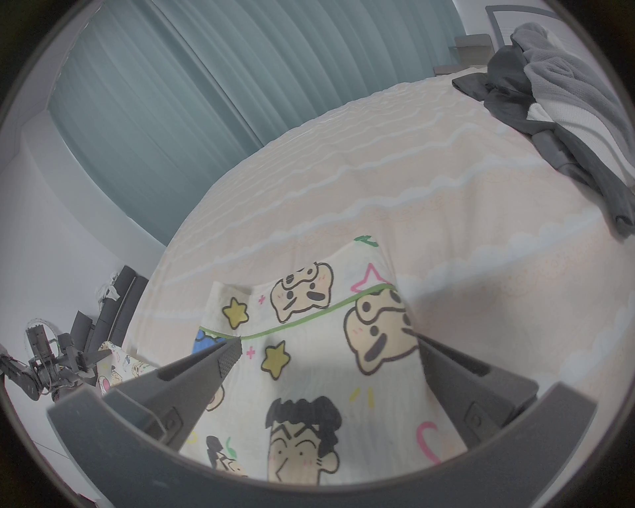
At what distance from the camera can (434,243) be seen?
0.305 ft

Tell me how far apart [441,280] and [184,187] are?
5.711 ft

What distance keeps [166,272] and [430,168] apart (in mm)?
563

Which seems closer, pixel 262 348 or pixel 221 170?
pixel 262 348

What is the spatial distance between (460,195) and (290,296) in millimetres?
146

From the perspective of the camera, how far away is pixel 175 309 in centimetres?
21.2

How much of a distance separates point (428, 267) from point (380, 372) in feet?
0.200

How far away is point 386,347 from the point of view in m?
0.068

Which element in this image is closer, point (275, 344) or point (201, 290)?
point (275, 344)

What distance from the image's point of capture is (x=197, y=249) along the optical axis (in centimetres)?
30.9

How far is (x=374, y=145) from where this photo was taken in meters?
0.213

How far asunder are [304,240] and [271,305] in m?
0.063

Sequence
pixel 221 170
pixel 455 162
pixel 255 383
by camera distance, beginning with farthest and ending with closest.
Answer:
pixel 221 170
pixel 455 162
pixel 255 383

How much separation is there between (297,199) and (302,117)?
1.039 meters

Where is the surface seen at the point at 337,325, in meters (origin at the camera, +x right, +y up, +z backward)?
(0.011, -0.038, -0.088)

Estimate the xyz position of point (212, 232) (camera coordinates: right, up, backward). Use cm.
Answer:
(-21.4, 4.6, -31.7)

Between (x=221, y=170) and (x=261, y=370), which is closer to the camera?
(x=261, y=370)

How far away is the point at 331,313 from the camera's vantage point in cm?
9.5

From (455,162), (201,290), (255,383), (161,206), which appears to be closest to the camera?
(255,383)

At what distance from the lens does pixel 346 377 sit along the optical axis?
2.70 inches

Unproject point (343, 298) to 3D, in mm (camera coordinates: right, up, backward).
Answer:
(15, -25, -96)

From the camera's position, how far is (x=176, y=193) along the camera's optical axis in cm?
121.0

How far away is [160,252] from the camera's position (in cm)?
158.4
